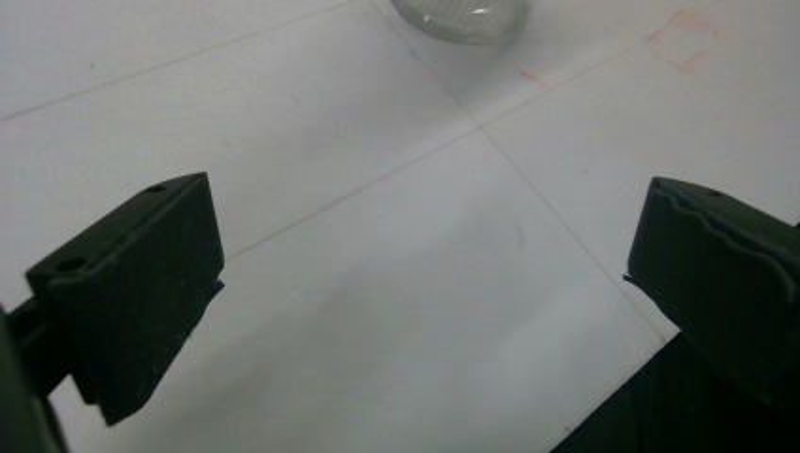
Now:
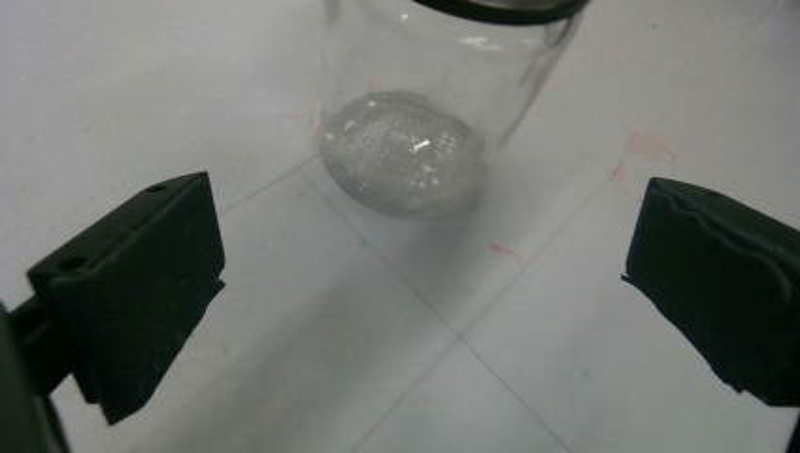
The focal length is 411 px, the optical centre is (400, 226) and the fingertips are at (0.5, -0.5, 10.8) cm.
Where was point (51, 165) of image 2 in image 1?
out of view
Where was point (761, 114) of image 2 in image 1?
out of view
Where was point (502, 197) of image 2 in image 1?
[538, 39]
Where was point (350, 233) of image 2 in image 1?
[402, 44]
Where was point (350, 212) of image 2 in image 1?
[404, 30]
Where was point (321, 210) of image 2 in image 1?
[381, 26]
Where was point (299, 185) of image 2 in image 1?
[366, 8]
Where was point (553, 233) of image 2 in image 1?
[579, 72]
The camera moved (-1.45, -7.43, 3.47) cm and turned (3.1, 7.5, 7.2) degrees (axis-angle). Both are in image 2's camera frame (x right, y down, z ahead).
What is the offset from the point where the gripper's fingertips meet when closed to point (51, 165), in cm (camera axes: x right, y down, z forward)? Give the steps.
Match in image 1: out of view, so can't triangulate
Depth by eye ≈ 14.9 cm
Right of the camera ≈ -12.8 cm
Down from the camera ≈ -2.3 cm
From the fingertips = (right, down, depth) - fingertips = (-12.8, -2.3, 14.9) - (0.5, -0.5, 10.8) = (-13.3, -1.8, 4.1) cm
Would closing now pinch that exact spot? no
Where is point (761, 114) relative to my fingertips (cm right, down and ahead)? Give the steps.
Match in image 1: out of view, so can't triangulate
Depth by eye ≈ 24.4 cm
Right of the camera ≈ 21.7 cm
Down from the camera ≈ -6.8 cm
From the fingertips = (right, down, depth) - fingertips = (21.7, -6.8, 24.4) - (0.5, -0.5, 10.8) = (21.2, -6.3, 13.6) cm
Would closing now pinch that exact spot? no
